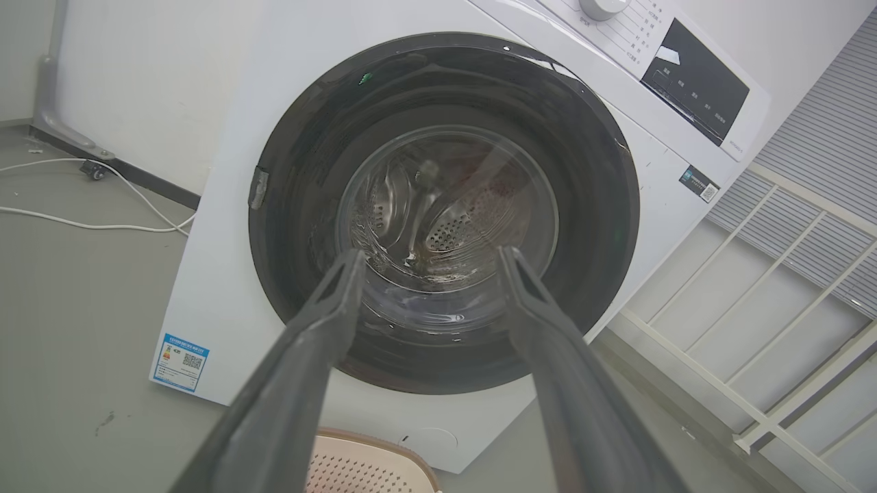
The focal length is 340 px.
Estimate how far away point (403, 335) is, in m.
0.512
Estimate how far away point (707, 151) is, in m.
0.443
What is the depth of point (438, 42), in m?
0.342
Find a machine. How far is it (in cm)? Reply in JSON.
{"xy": [458, 127], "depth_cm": 40.6}
